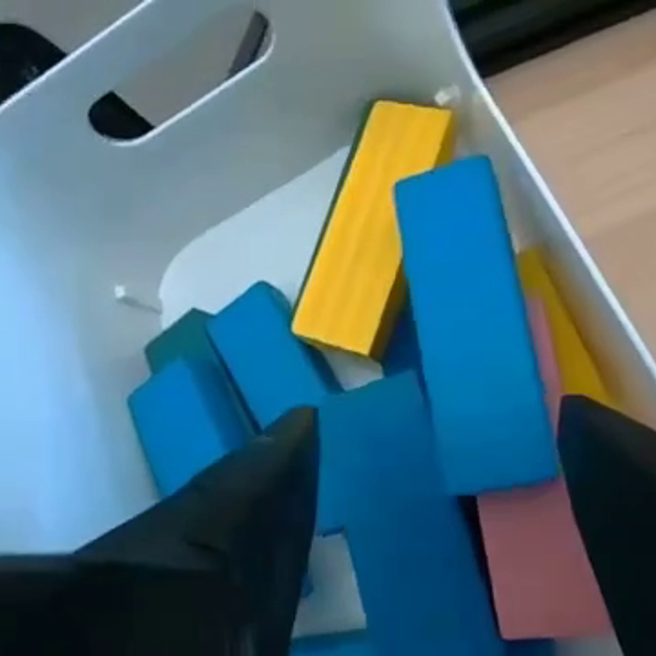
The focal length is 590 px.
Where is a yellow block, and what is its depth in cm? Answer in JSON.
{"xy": [352, 299], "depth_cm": 16.1}
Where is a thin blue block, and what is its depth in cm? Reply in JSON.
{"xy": [481, 376], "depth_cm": 13.0}
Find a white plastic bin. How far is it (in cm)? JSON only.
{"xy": [68, 210], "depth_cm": 18.0}
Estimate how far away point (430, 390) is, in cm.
13.4
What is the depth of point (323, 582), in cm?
17.6
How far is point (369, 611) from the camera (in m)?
0.140
